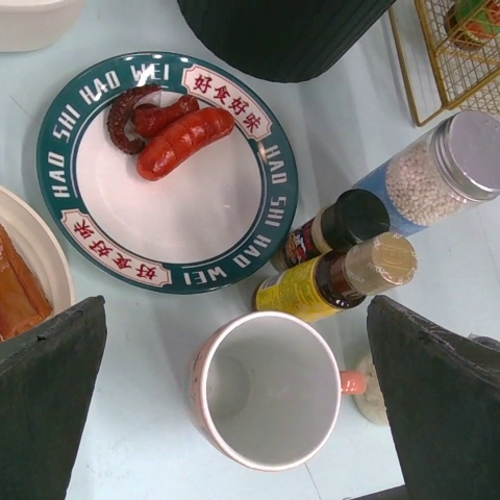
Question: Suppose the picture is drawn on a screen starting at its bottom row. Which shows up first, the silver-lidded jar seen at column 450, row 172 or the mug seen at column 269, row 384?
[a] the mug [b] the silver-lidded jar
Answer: [a] the mug

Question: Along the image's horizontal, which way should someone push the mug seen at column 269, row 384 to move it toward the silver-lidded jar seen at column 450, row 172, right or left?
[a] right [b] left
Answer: [a] right

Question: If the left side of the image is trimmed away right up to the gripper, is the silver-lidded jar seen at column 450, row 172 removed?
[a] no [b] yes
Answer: [a] no

